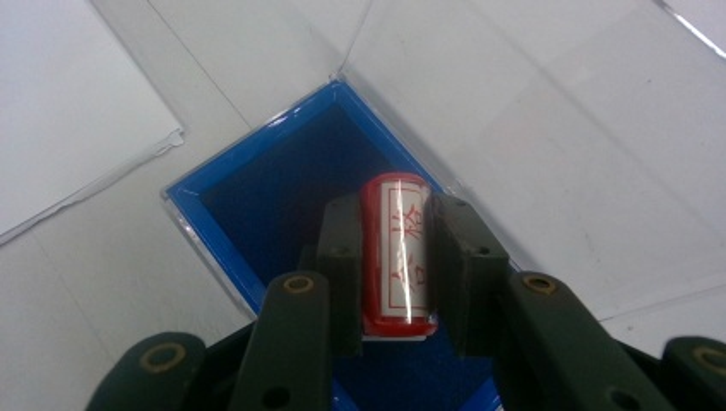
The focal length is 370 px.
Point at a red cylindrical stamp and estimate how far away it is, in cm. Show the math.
Position in the image: (394, 194)
Edge pixels: (395, 173), (400, 336)
Apparent size = √((400 - 395)² + (336 - 173)²) = 163 px
Real size ≈ 4.0 cm
Distance from the camera = focal length · real size / apparent size = 370 · 4.0 / 163 = 9.1 cm
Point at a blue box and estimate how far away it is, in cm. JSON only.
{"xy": [245, 202], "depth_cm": 13.7}
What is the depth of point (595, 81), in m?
0.19
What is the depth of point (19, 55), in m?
0.16
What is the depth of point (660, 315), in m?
0.16
